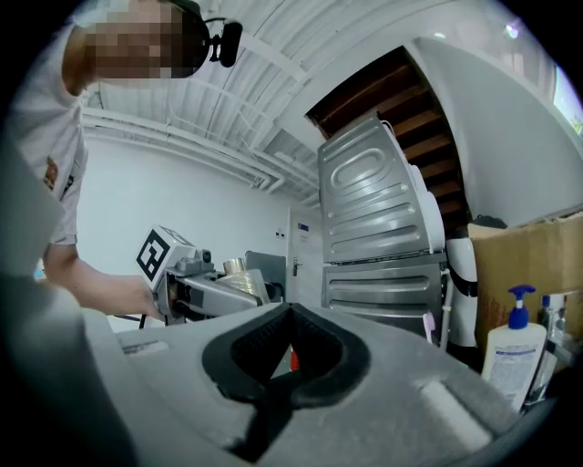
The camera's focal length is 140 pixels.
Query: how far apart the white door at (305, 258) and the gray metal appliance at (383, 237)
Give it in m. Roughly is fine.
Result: 2.22
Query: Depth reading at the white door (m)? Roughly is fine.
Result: 2.65
